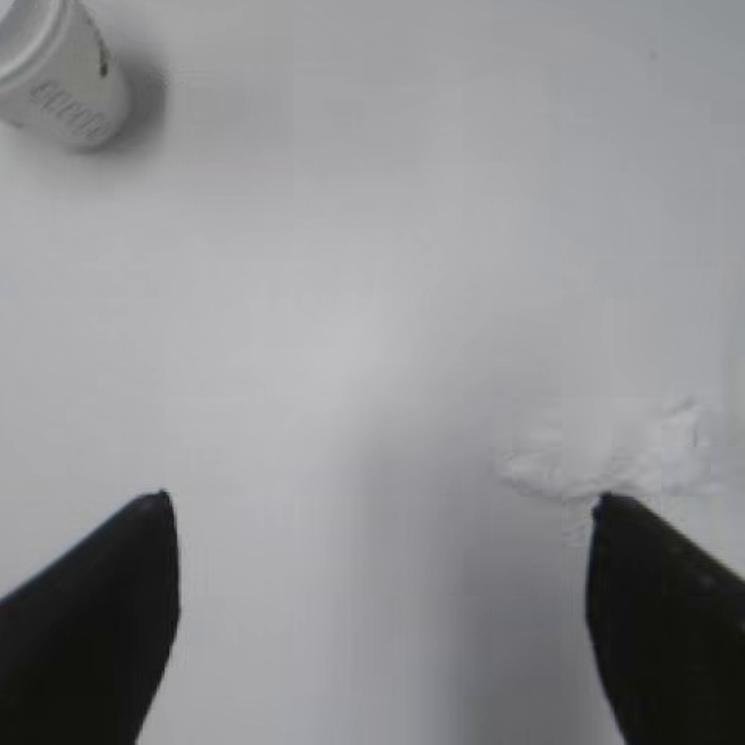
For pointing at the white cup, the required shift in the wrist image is up.
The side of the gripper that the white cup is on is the left.
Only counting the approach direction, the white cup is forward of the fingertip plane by 8.3 in.
